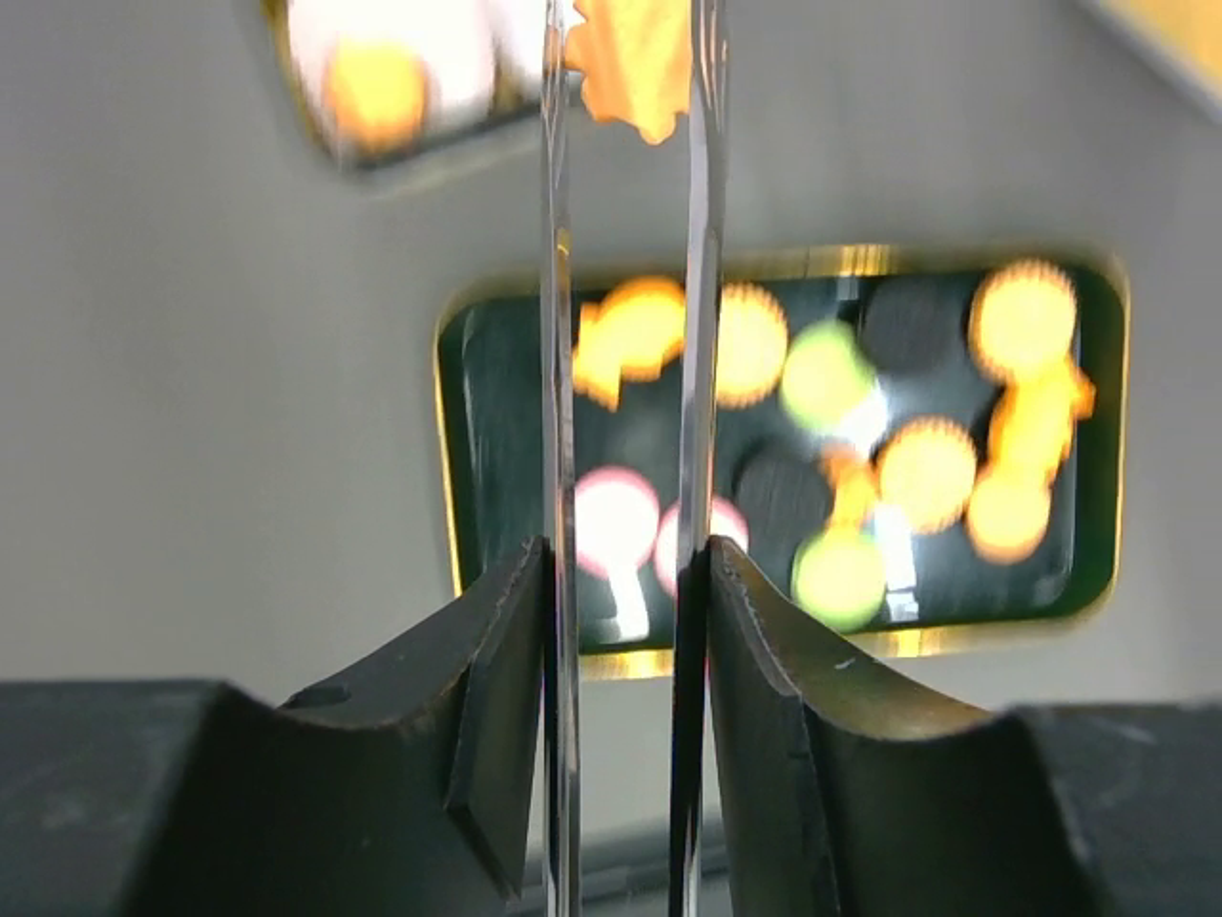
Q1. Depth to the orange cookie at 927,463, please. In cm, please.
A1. approx. 35 centimeters

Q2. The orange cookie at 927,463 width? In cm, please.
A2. approx. 5 centimeters

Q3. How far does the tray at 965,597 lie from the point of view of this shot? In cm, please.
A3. approx. 37 centimeters

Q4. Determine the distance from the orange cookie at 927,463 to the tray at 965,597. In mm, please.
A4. approx. 77 millimeters

